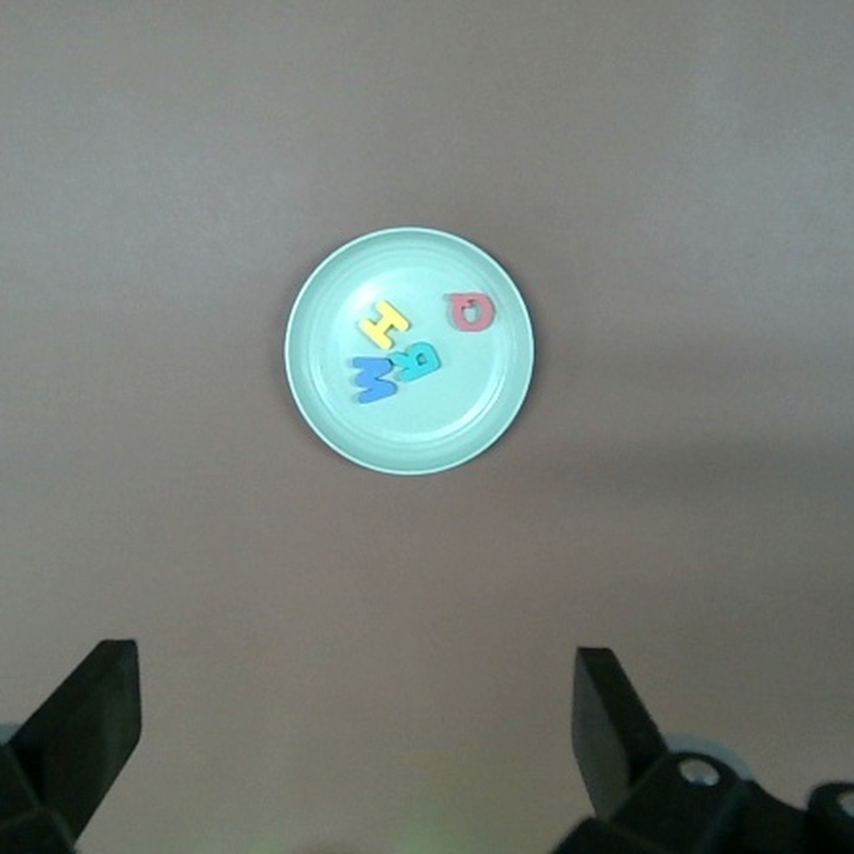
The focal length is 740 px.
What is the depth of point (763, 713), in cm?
67.0
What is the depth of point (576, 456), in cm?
63.2
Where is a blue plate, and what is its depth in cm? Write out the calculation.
Position in the image: (408, 344)
Endpoints: (286, 351), (532, 351)
Size in the image = 532 − 286 = 246 px
True size ≈ 19.9 cm
Distance from the camera = focal length × true size ÷ size in the image = 740 × 19.9 ÷ 246 = 59.9 cm
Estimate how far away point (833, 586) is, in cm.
64.8
